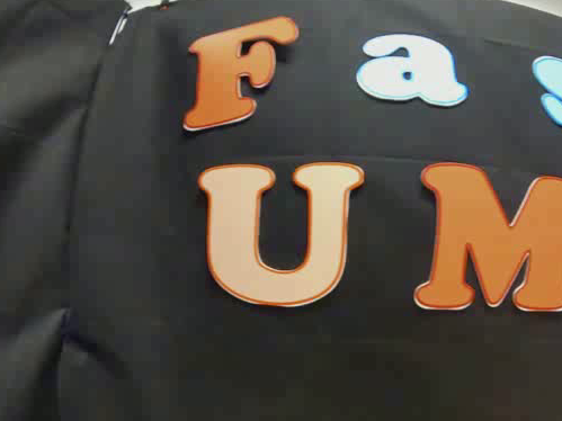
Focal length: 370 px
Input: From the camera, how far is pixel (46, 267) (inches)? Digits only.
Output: 24.9
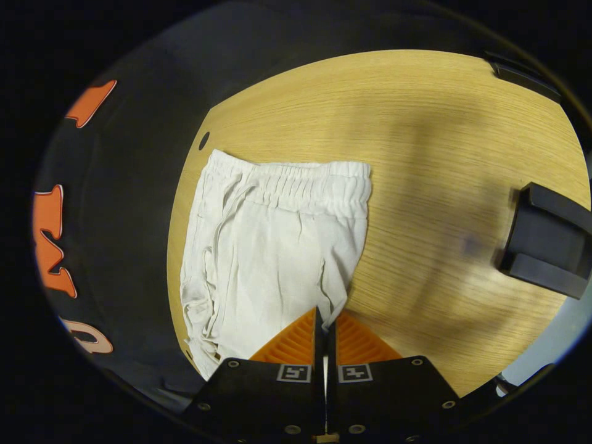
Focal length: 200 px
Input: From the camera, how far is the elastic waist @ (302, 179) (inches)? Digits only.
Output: 6.9
